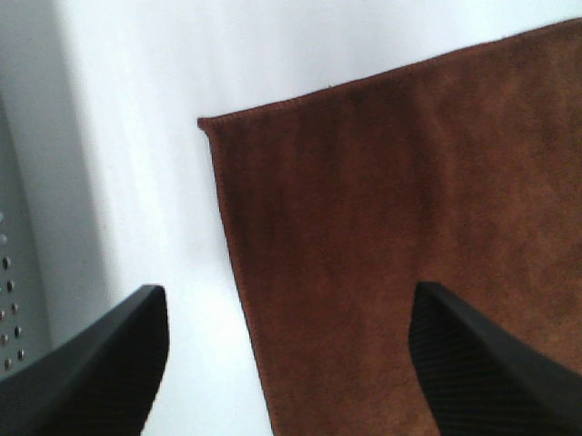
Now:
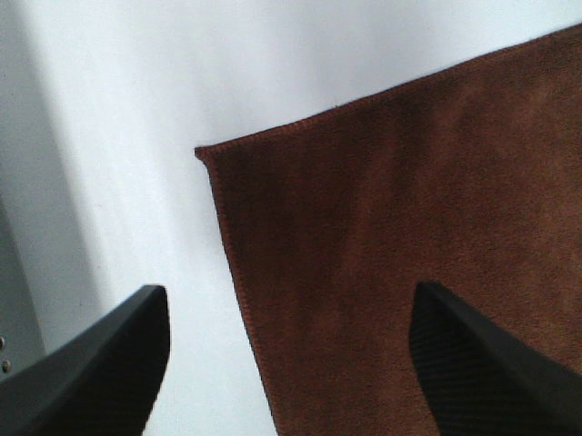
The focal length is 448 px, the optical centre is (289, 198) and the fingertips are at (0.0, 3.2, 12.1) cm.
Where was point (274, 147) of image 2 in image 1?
[271, 121]
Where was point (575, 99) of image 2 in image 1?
[542, 91]
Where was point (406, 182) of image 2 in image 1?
[391, 159]
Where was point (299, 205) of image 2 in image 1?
[293, 179]
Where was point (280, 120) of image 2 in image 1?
[277, 97]
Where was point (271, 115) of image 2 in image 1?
[269, 92]
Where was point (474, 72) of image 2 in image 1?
[452, 62]
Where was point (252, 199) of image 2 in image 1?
[250, 170]
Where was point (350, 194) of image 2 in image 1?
[340, 171]
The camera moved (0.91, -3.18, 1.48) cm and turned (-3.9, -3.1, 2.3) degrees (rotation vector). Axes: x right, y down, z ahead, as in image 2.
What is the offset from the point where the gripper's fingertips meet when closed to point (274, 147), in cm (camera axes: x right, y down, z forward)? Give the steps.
Match in image 1: (271, 121)
Lens distortion: small
Corrected for the turn = (271, 121) rotated by (3.9, 3.1, -2.3) degrees = (291, 90)
Disparity in y = 90 - 147 = -57 px
Pixels from centre = 90 - 198 = -108 px
Depth = (focal length × move down - pixels from centre × move ahead) / disparity = (448 × (-3.18) - (-108) × 1.48) / (-57) = (-1424.64 - (-159.84)) / (-57) = -1264.8 / (-57) = 22.2 cm
Right of the camera = (x - centre x) × depth / focal length = (274 - 289) × 22.2 / 448 = -0.7 cm
Down from the camera = (y - centre y) × depth / focal length = (147 - 198) × 22.2 / 448 = -2.5 cm
From the fingertips = (right, down, depth) - fingertips = (-0.7, -2.5, 22.2) - (0.0, 3.2, 12.1) = (-0.7, -5.7, 10.1) cm
If I closed now, would that point be between the fingertips? no
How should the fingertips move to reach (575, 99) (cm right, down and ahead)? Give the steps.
Match in image 1: (542, 91)
Lens distortion: small
Corrected for the turn = (542, 91) rotated by (3.9, 3.1, -2.3) degrees = (575, 43)
Disparity in y = 43 - 99 = -56 px
Pixels from centre = 43 - 198 = -155 px
Depth = (focal length × move down - pixels from centre × move ahead) / disparity = (448 × (-3.18) - (-155) × 1.48) / (-56) = (-1424.64 - (-229.4)) / (-56) = -1195.24 / (-56) = 21.3 cm
Right of the camera ≈ 13.5 cm
Down from the camera ≈ -4.6 cm
From the fingertips = (right, down, depth) - fingertips = (13.5, -4.6, 21.3) - (0.0, 3.2, 12.1) = (13.5, -7.8, 9.2) cm
If I closed now, would that point be between the fingertips? no
